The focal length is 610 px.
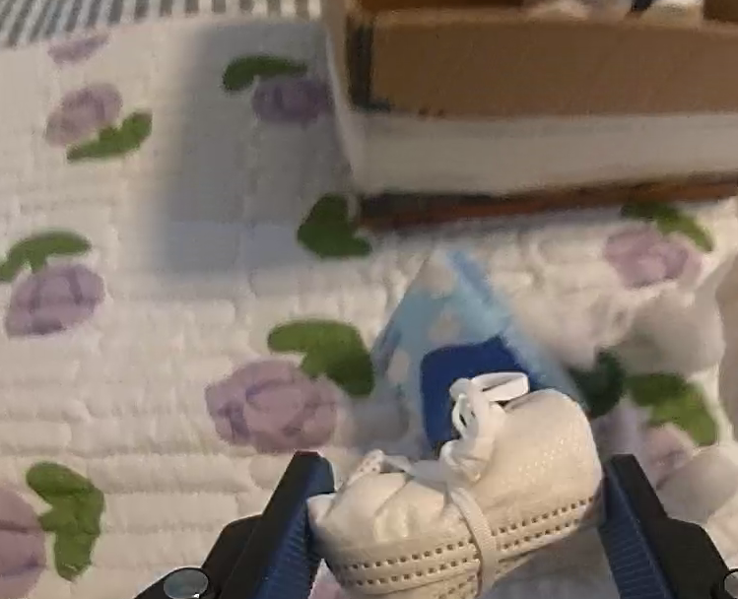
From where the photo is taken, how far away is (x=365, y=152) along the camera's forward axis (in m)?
0.23

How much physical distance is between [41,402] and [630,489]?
217 mm

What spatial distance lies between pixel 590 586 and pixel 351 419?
104 mm

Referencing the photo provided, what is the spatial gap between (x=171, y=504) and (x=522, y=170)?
0.19 meters

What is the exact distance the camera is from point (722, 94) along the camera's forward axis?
0.22 metres

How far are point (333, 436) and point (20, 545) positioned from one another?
0.13 m

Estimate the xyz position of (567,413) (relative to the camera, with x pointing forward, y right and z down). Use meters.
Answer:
(0.110, 0.037, 0.022)

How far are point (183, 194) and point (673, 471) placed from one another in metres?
0.24

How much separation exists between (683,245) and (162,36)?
32.5 cm

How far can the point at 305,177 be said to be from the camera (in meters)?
0.29

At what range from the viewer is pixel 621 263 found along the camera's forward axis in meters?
0.26

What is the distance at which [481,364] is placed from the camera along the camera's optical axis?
18.1 centimetres

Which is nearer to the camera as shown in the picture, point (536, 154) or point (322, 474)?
point (322, 474)

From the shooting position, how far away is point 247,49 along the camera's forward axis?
0.34 metres

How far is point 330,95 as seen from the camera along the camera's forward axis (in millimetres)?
326

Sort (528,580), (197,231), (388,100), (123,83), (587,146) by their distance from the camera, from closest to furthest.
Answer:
(528,580) < (388,100) < (587,146) < (197,231) < (123,83)

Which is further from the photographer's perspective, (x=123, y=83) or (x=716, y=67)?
(x=123, y=83)

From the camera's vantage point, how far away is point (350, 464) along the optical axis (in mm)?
210

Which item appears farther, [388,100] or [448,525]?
[388,100]

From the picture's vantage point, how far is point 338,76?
0.24 meters

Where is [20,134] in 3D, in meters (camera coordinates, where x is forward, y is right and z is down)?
(0.303, -0.205, -0.095)

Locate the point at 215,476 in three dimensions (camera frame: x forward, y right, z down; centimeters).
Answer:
(20.7, -5.6, 6.2)

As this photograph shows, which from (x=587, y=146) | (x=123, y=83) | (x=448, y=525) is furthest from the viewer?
(x=123, y=83)
